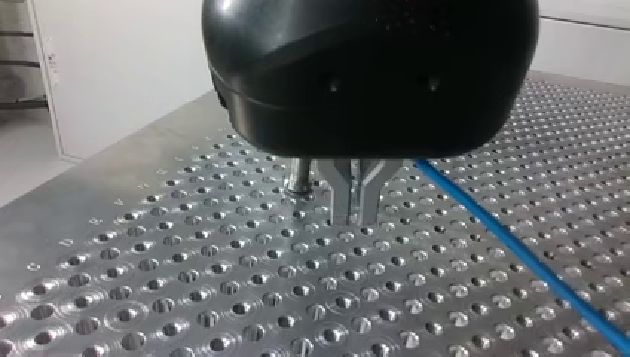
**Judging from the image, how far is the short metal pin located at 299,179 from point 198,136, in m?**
about 0.103m

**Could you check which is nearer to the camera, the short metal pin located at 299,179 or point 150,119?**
the short metal pin located at 299,179

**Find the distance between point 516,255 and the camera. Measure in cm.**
about 24.9cm

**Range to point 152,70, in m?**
about 1.347m

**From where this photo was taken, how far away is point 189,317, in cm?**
about 18.4cm

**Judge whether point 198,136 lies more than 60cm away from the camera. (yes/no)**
no

